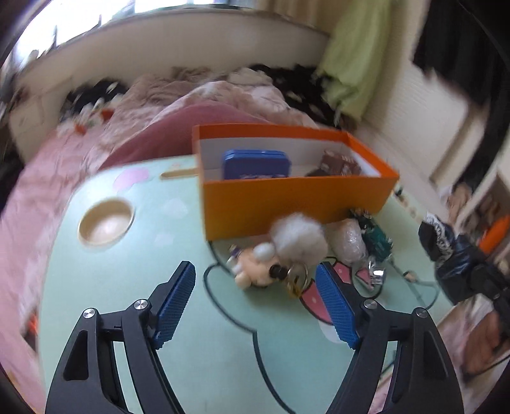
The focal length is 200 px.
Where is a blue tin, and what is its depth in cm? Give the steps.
Pixel: (256, 164)
Edge pixels: (221, 165), (291, 162)
Size in the image = √((291 - 221)² + (165 - 162)²) = 70 px
Real size ≈ 6.6 cm
Distance from the camera = focal length × real size / size in the image = 200 × 6.6 / 70 = 18.9 cm
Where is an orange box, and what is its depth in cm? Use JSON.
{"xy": [287, 197], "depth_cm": 16.1}
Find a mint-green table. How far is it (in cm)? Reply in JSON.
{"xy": [127, 286], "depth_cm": 13.4}
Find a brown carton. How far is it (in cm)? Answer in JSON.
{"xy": [341, 162], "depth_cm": 25.1}
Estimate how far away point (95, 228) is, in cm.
17.4
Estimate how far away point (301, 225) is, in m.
0.141
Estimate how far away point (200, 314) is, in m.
0.132
